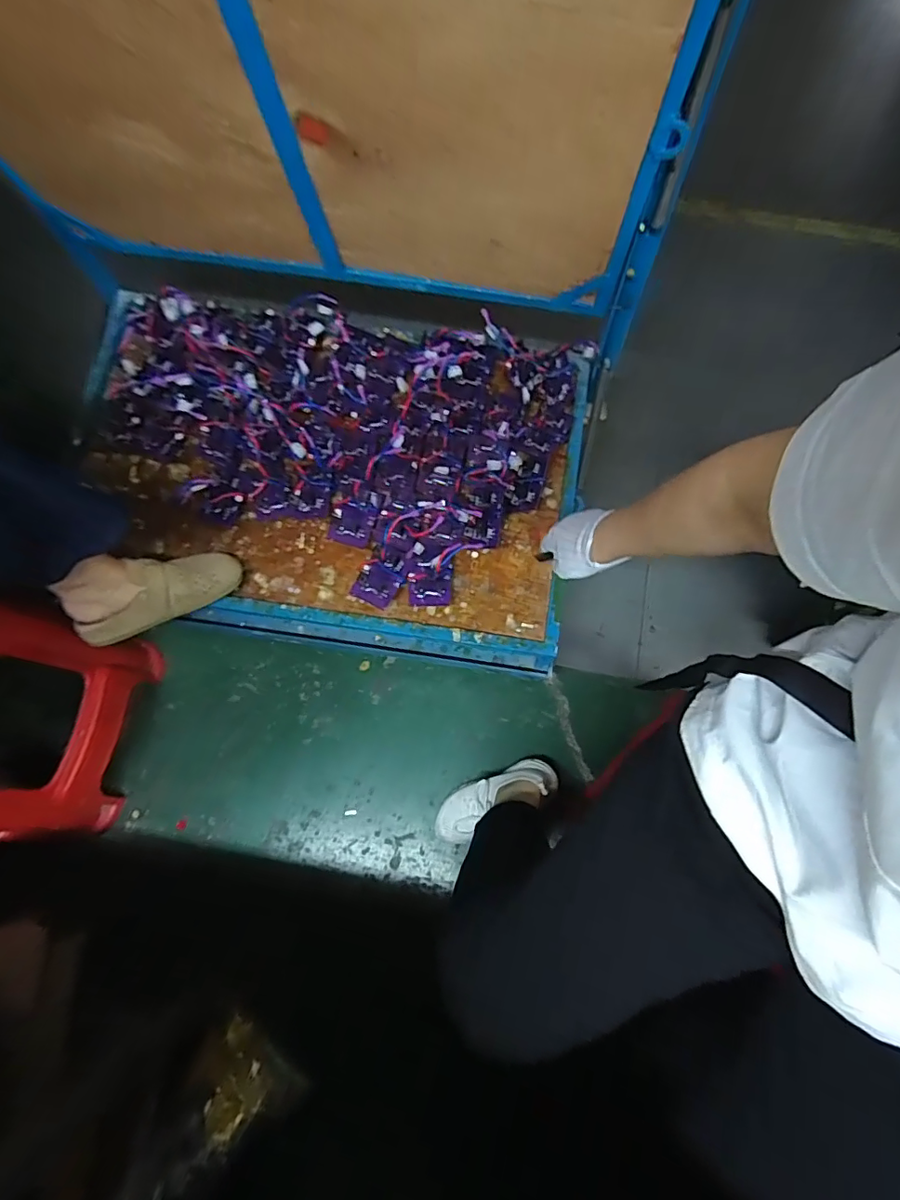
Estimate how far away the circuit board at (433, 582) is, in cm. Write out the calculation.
Endpoints: (443, 558), (443, 607)
True size ≈ 7.6 cm
Size in the image = 607 − 558 = 49 px
Focal length ≈ 520 px
Distance from the camera = focal length × true size / size in the image = 520 × 7.6 / 49 = 80.7 cm
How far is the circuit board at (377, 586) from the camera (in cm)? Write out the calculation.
Endpoints: (391, 564), (369, 605)
True size ≈ 7.2 cm
Size in the image = √((391 − 369)² + (605 − 564)²) = 47 px
Distance from the camera = focal length × true size / size in the image = 520 × 7.2 / 47 = 79.7 cm
